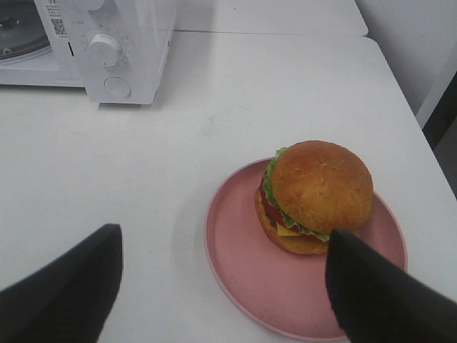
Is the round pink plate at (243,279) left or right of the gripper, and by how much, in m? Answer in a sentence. The left-right offset of the round pink plate at (243,279) with respect to the end effector is 0.017 m right.
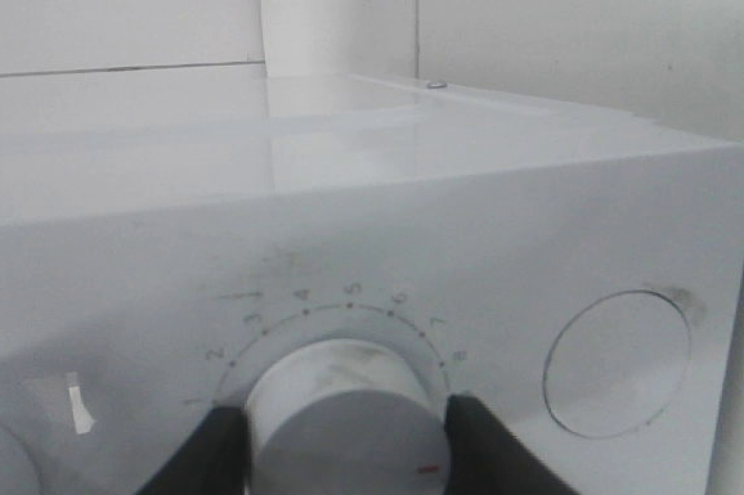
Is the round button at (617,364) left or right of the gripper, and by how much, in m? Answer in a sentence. The left-right offset of the round button at (617,364) with respect to the end effector is 0.060 m right.
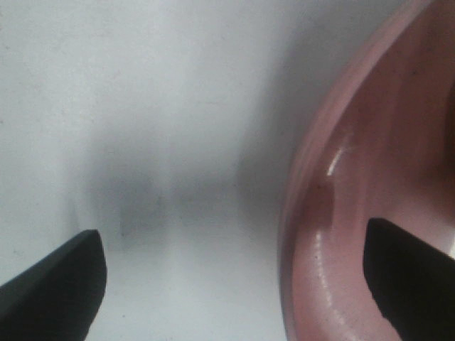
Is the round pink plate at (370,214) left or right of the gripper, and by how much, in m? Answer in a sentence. The left-right offset of the round pink plate at (370,214) with respect to the end effector is 0.053 m right.
